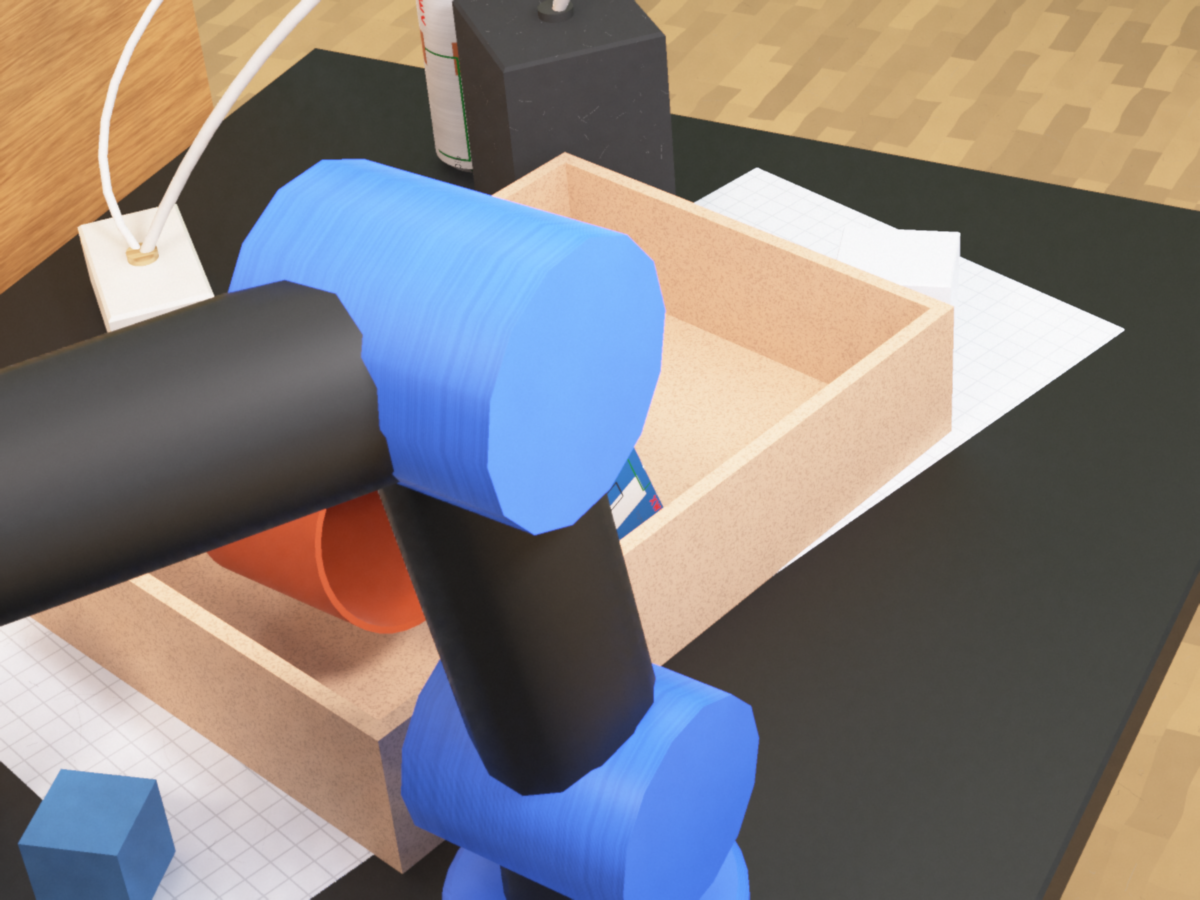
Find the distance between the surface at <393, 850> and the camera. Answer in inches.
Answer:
Approx. 36.0 inches.
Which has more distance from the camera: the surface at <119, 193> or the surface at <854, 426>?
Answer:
The surface at <119, 193>.
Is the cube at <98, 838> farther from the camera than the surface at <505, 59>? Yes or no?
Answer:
No.
